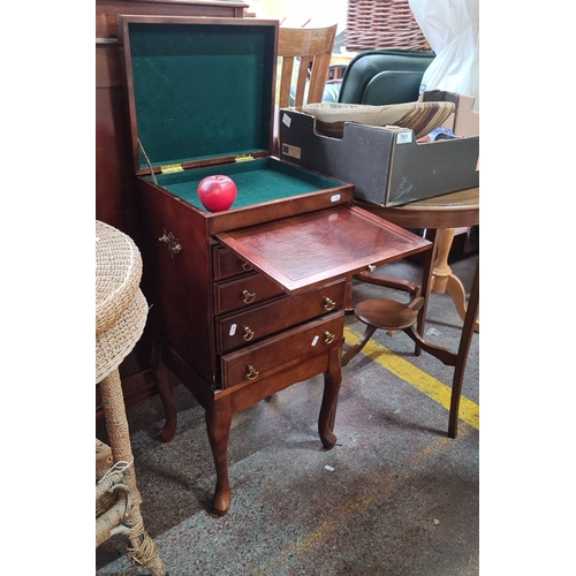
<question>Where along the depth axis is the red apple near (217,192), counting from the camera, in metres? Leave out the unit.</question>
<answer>1.715</answer>
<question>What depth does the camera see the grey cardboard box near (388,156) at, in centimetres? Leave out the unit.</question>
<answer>189.4</answer>
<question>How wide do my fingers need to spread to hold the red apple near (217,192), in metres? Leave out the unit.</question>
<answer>0.079</answer>
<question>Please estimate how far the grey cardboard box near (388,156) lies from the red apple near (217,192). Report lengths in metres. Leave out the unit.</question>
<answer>0.442</answer>
